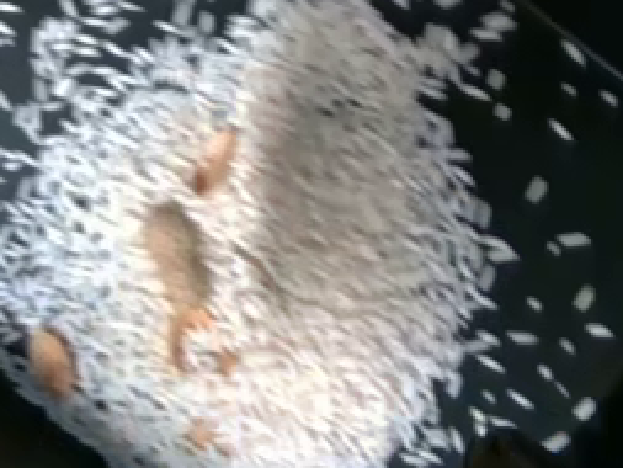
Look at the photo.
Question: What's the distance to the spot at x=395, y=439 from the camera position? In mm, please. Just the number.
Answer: 221

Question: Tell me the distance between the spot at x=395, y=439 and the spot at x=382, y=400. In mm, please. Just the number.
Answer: 12

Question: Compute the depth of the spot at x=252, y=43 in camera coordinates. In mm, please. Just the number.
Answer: 208

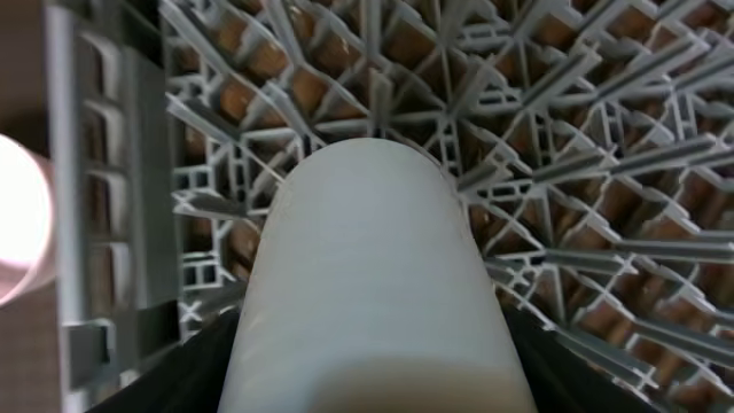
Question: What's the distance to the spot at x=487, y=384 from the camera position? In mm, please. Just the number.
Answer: 62

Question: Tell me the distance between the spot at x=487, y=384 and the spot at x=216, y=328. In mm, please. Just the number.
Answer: 60

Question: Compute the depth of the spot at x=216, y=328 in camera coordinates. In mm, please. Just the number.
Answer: 86

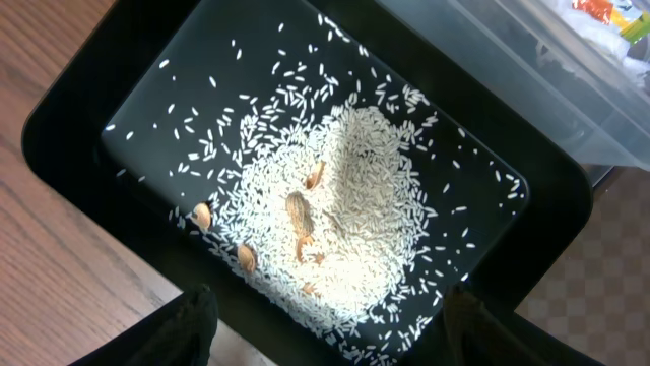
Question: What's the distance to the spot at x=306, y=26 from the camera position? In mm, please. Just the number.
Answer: 209

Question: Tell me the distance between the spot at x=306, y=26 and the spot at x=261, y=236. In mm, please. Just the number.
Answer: 137

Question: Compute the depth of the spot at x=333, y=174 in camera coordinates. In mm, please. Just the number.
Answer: 210

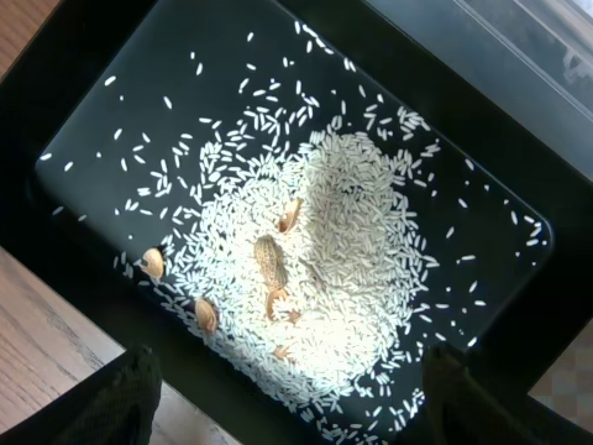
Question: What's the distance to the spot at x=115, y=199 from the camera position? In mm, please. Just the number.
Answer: 215

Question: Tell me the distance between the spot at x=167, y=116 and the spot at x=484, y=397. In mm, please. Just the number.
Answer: 196

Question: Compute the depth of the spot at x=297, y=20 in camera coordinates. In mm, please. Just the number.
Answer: 210

